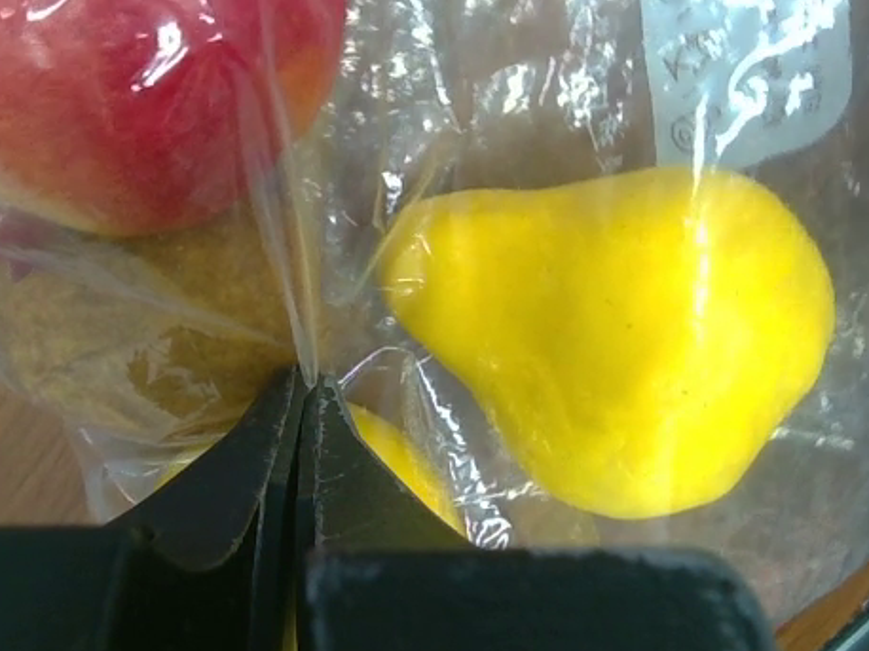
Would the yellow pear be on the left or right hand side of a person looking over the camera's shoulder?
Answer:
right
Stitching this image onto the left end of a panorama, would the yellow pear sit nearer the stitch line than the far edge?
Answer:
yes
